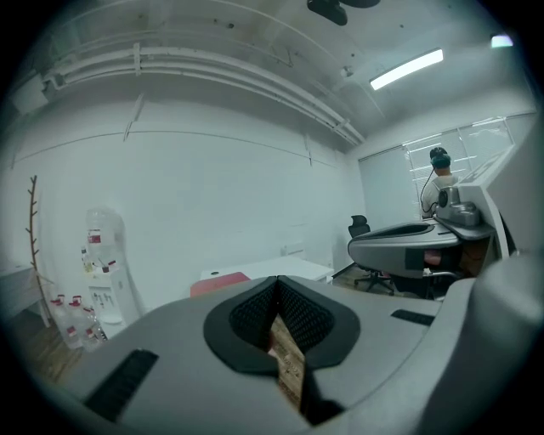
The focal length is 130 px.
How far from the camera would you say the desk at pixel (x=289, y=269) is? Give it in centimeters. The desk at pixel (x=289, y=269) lies at roughly 94.5 centimeters from the camera.
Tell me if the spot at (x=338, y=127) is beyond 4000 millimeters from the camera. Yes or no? No.
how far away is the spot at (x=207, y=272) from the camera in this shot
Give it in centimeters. The spot at (x=207, y=272) sits 92.5 centimeters from the camera.
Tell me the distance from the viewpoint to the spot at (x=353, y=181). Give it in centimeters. Looking through the camera, the spot at (x=353, y=181) is about 250.7 centimeters away.
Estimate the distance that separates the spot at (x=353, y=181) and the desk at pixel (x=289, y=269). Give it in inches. As the crow flies, the spot at (x=353, y=181) to the desk at pixel (x=289, y=269) is 100.5 inches.
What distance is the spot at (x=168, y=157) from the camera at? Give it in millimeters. The spot at (x=168, y=157) has a depth from the camera of 936 millimeters.
